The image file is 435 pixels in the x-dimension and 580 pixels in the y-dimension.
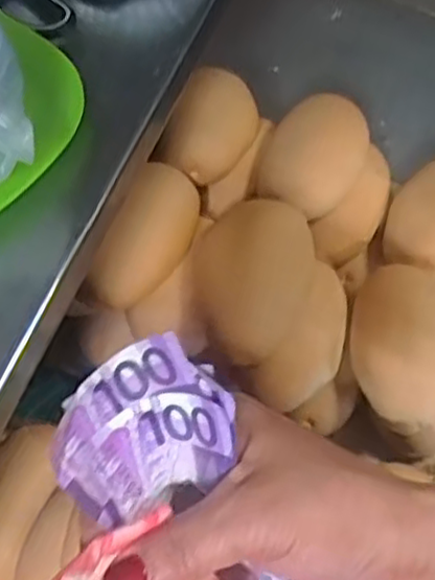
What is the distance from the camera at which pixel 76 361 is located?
698 millimetres

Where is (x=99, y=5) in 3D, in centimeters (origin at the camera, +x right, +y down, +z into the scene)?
(-8.8, -21.1, 53.1)

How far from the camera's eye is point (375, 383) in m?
0.594

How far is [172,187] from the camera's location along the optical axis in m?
0.614

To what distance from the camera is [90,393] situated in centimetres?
25.4

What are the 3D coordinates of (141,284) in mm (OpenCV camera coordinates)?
(-61, -4, 591)

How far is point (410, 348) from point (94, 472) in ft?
1.246

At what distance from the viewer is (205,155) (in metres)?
0.637

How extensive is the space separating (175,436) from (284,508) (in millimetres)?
50

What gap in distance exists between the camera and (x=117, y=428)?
264mm

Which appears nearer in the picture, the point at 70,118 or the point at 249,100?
the point at 70,118

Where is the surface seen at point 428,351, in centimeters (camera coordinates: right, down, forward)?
(17.0, 5.0, 58.7)

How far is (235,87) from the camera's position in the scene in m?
0.645

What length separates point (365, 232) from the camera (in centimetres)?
67.1

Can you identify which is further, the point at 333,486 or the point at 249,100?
the point at 249,100

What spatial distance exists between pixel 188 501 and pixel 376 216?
44.3cm

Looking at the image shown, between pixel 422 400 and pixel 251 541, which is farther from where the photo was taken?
pixel 422 400

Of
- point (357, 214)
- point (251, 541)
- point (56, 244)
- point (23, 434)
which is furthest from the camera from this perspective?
point (357, 214)

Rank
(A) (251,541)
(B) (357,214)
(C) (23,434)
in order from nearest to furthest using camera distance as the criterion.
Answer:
(A) (251,541) → (C) (23,434) → (B) (357,214)

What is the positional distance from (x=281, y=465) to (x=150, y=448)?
51 mm

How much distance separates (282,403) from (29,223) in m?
0.287

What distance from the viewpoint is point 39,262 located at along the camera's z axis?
1.378 ft

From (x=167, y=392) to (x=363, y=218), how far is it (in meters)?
0.440
